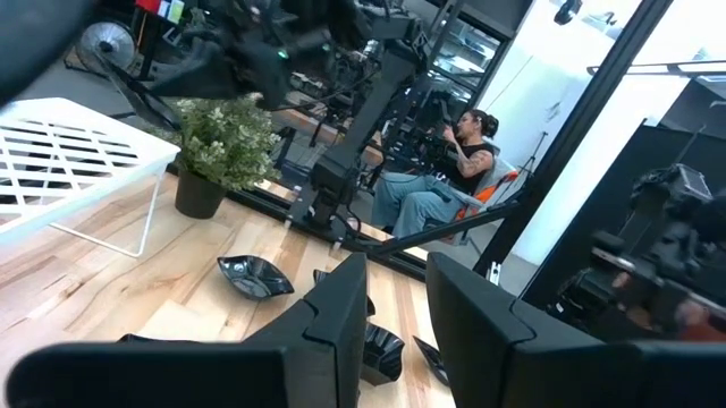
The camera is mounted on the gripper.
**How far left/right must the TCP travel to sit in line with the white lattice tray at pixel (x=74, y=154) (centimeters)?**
28.0 centimetres to the left

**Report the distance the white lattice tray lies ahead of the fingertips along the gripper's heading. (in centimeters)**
23.5 centimetres

